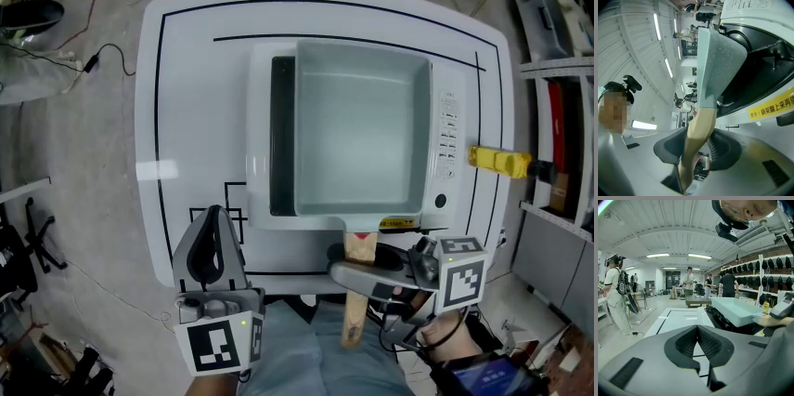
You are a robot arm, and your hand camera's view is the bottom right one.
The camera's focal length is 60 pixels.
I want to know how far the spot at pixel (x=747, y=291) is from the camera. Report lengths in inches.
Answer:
74.4 inches
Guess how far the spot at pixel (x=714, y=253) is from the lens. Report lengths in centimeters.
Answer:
293.1 centimeters
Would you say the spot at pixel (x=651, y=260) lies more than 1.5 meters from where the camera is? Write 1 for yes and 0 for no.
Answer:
1
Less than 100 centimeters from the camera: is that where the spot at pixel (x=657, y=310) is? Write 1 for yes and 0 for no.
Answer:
0
